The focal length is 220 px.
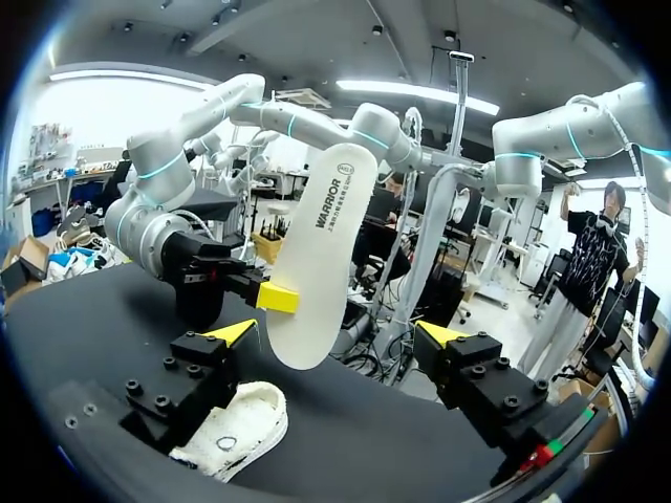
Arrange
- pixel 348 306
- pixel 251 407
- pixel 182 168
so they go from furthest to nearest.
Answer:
pixel 348 306
pixel 182 168
pixel 251 407

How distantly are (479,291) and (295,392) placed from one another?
3227mm

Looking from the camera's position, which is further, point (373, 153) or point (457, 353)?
point (373, 153)

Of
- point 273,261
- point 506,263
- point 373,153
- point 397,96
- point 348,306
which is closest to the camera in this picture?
point 373,153

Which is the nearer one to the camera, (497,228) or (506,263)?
(497,228)

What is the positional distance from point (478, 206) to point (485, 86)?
3187 mm

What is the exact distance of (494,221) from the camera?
9.604 ft

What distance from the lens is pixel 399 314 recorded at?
1.060 metres

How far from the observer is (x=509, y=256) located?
4.172 metres

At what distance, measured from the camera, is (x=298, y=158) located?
6.080 m

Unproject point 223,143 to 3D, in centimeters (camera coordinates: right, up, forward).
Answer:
(-72.3, 65.6, 116.6)

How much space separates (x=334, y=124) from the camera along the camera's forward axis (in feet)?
1.691

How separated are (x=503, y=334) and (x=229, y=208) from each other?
9.171 feet

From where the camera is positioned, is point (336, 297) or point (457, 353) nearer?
point (457, 353)

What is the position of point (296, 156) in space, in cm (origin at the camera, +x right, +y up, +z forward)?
(-120.1, 259.0, 597.9)

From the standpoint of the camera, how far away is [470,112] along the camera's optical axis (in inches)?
126.43

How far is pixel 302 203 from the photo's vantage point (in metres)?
0.227

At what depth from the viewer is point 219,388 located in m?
0.060

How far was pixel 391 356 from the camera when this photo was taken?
1.121 m

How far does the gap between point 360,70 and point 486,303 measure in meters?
4.609

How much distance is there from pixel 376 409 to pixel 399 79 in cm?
473.0

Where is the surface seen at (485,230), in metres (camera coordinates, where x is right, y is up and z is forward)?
(2.483, 0.270, 3.116)

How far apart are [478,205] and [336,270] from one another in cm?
94.1
